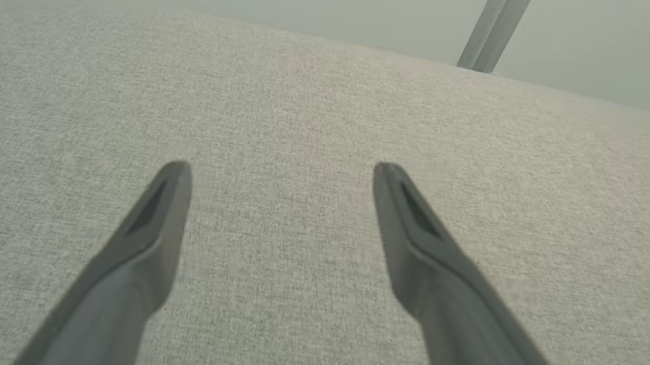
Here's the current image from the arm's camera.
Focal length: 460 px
Q1. the surface at (298, 62) further than 800 mm from cam
(yes/no)
A1. no

Q2. The surface at (276, 95) nearer to the lens than the surface at (406, 269)? (yes/no)
A2. no

Q3. Which is further off, the surface at (245, 360) or the surface at (488, 153)?
A3. the surface at (488, 153)

Q4. is the surface at (456, 348) nearer to camera compared to the surface at (643, 124)
(yes/no)
A4. yes

Q5. What distance separates the surface at (456, 348) from the surface at (643, 124), in mm? A rough figure will do.
A5. 493 mm

Q6. For the log: distance between the surface at (276, 95) and the surface at (298, 62), in mm? A rough figure will do.
A6. 69 mm

